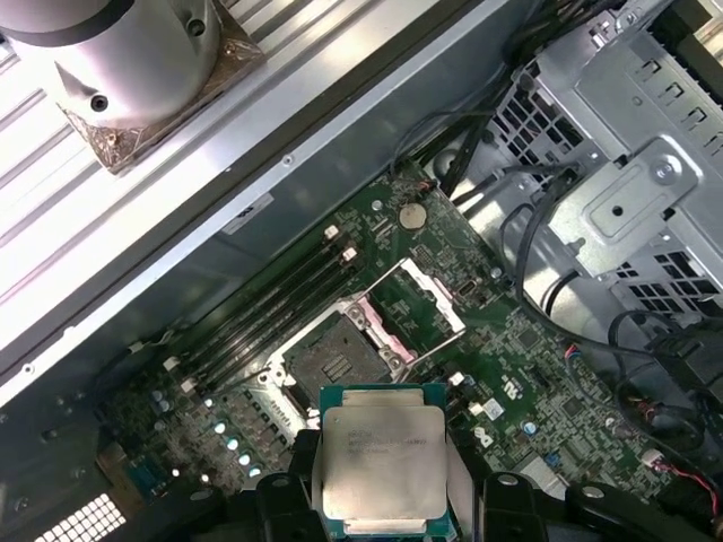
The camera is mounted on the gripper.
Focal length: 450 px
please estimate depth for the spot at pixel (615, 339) Roughly 0.311 m.
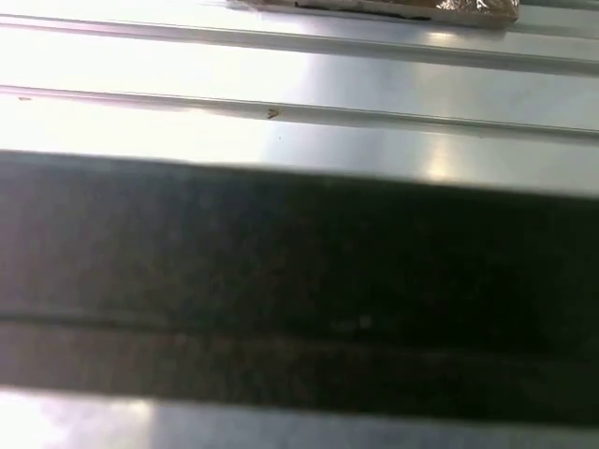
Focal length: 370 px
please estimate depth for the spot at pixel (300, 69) Roughly 0.203 m.
